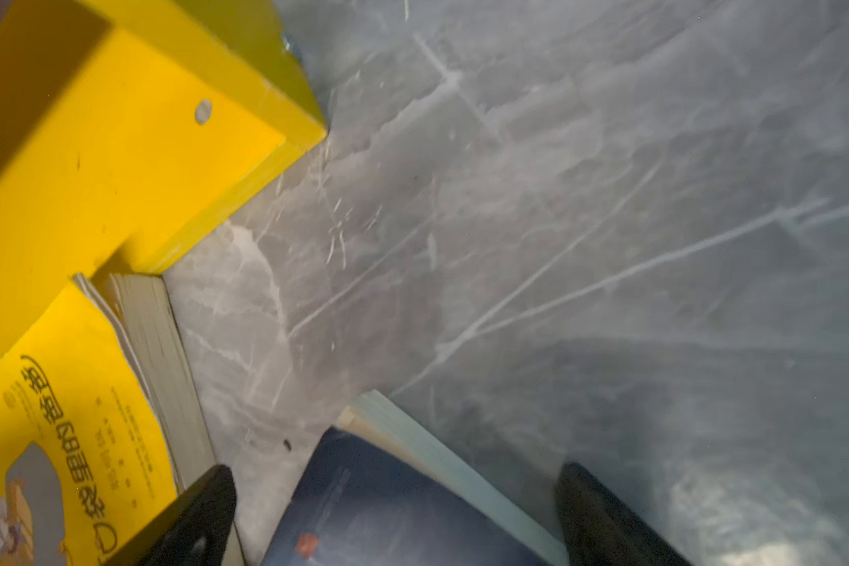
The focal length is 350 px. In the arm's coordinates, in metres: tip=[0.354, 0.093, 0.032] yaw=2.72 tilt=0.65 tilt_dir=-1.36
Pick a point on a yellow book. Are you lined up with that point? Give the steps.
Yellow book: at (45, 413)
Going straight down, the gripper lands at: (410, 460)
Error right in the picture ≈ -0.174 m
Error up in the picture ≈ -0.001 m
Picture right, in the arm's axes = (cos(yaw), sin(yaw)) = (cos(2.72), sin(2.72)) = (-0.912, 0.409)
Picture up, in the arm's axes = (-sin(yaw), cos(yaw)) = (-0.409, -0.912)
Move = error right × picture right + error up × picture up = -0.174 × (-0.912, 0.409) + (-0.001) × (-0.409, -0.912) = (0.159, -0.070) m
New position = tip + move = (0.354, 0.093) + (0.159, -0.070) = (0.513, 0.023) m
Length of the move = √(0.159² + (-0.070)²) = 0.174 m
Lined up (within 0.02 m)? 0.174 ≥ 0.02, so no
